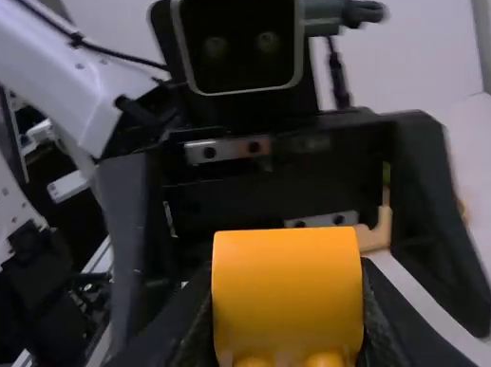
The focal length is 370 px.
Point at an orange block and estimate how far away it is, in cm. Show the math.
Pixel: (286, 286)
Opposite edges: (212, 300), (362, 294)
Size in the image = sqrt((362 - 212)**2 + (300 - 294)**2) = 150 px
Real size ~ 3.2 cm
Distance = focal length * real size / size in the image = 370 * 3.2 / 150 = 7.9 cm
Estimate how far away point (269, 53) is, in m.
0.126
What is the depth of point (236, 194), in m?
0.167
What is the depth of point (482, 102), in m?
0.771
